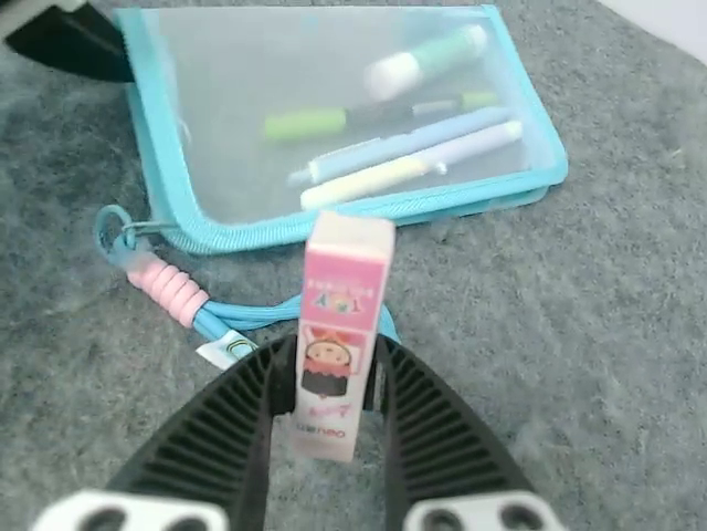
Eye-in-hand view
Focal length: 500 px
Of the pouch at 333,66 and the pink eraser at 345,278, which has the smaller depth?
the pink eraser
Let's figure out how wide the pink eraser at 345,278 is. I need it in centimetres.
1.8 cm
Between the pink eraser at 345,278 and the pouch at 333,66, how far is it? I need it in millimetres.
206 mm
